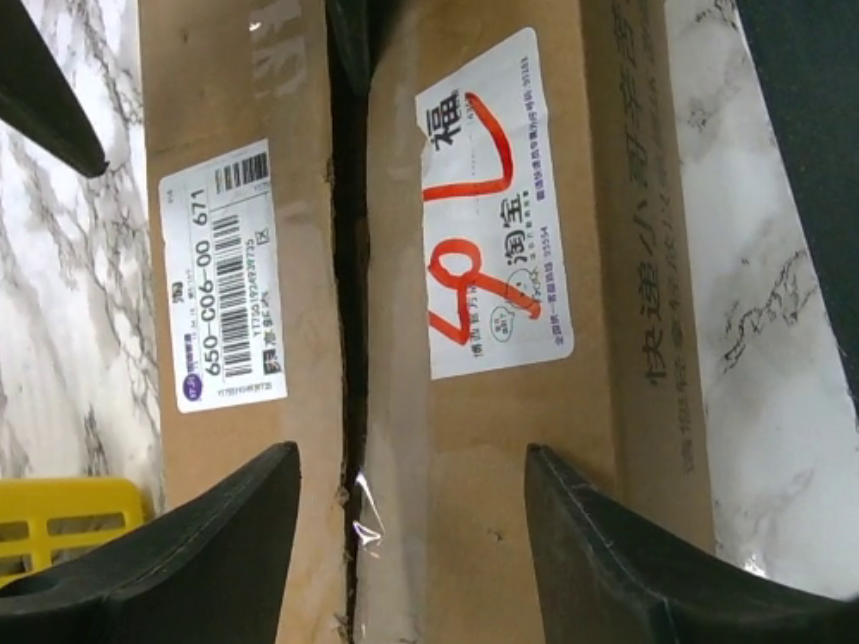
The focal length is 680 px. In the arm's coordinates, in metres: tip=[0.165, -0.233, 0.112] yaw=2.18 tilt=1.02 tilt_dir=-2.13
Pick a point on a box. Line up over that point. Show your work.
Box: at (532, 321)
Where the gripper would land: (449, 455)
Gap right in the image ≈ 0.022 m
Gap up in the image ≈ 0.031 m
Image right, in the arm's axes = (cos(yaw), sin(yaw)) = (cos(2.18), sin(2.18)) = (-0.572, 0.820)
Image up, in the arm's axes = (-sin(yaw), cos(yaw)) = (-0.820, -0.572)
Move = gap right × image right + gap up × image up = 0.022 × (-0.572, 0.820) + 0.031 × (-0.820, -0.572) = (-0.038, 0.000) m
Target = tip + move = (0.165, -0.233) + (-0.038, 0.000) = (0.127, -0.233) m
Length of the move = √((-0.038)² + 0.000²) = 0.038 m
Lined up to begin with (within 0.02 m)? 0.038 ≥ 0.02, so no
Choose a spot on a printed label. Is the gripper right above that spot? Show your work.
Printed label: at (498, 300)
Where the gripper would land: (449, 455)
Gap right in the image ≈ 0.014 m
Gap up in the image ≈ 0.037 m
Image right, in the arm's axes = (cos(yaw), sin(yaw)) = (cos(2.18), sin(2.18)) = (-0.572, 0.820)
Image up, in the arm's axes = (-sin(yaw), cos(yaw)) = (-0.820, -0.572)
Move = gap right × image right + gap up × image up = 0.014 × (-0.572, 0.820) + 0.037 × (-0.820, -0.572) = (-0.038, -0.010) m
Target = tip + move = (0.165, -0.233) + (-0.038, -0.010) = (0.127, -0.243) m
Length of the move = √((-0.038)² + (-0.010)²) = 0.039 m
Lined up (within 0.02 m)? 0.039 ≥ 0.02, so no
